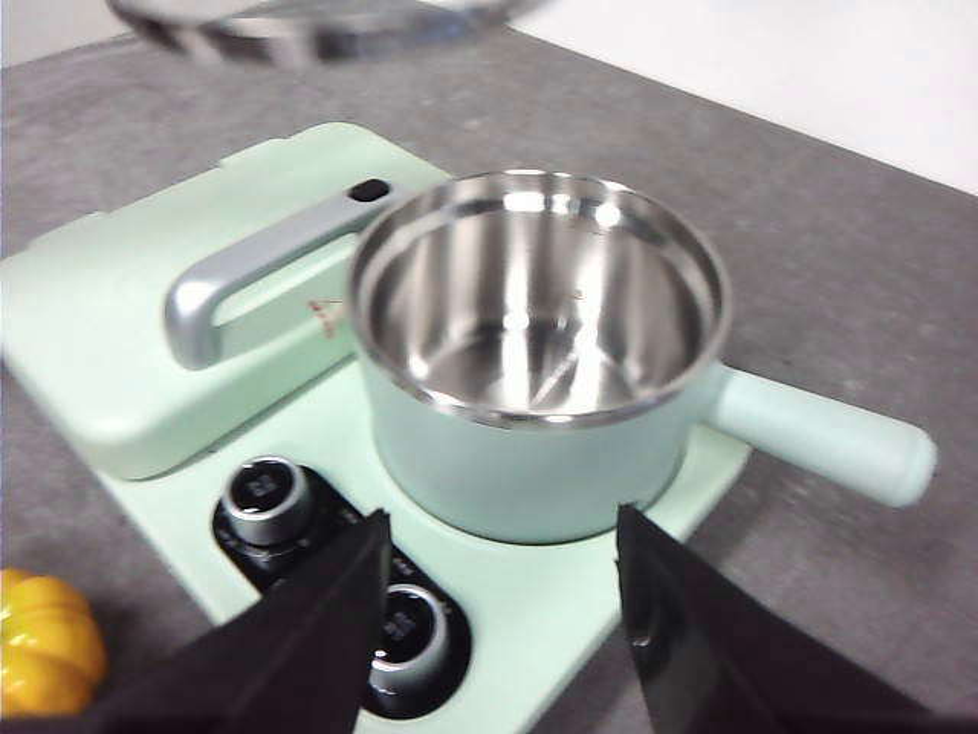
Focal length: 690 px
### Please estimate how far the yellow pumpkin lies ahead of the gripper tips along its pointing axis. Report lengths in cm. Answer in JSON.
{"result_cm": 10.1}

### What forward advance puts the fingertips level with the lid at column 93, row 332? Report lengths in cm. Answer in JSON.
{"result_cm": 20.8}

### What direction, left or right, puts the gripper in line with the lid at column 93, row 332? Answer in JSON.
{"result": "left"}

